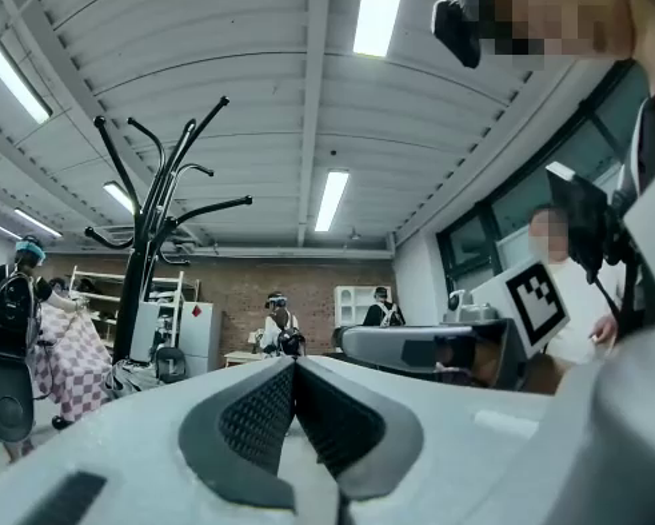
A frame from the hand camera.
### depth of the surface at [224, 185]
87.9 inches.

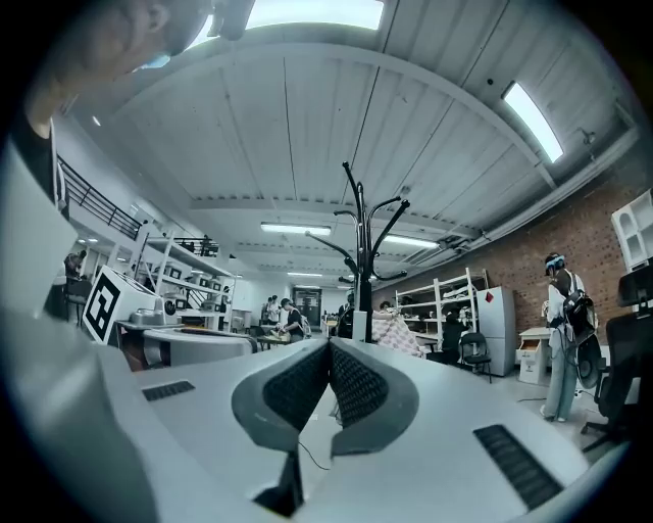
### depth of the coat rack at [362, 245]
19.3 inches.

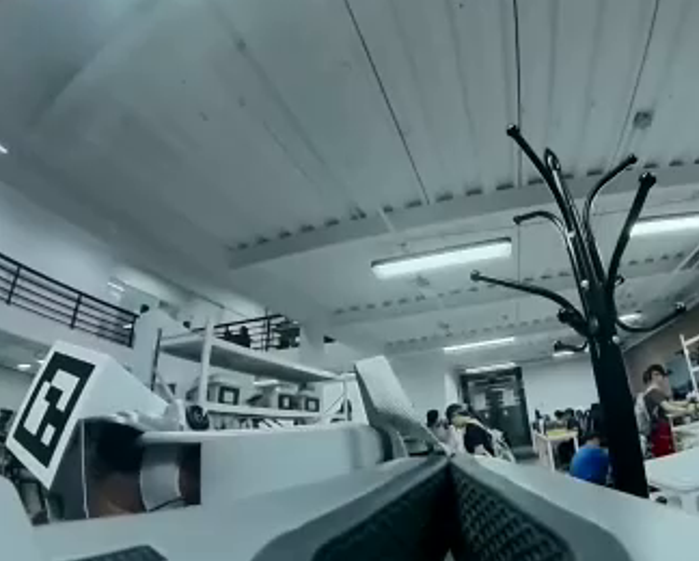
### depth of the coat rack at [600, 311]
15.2 inches.

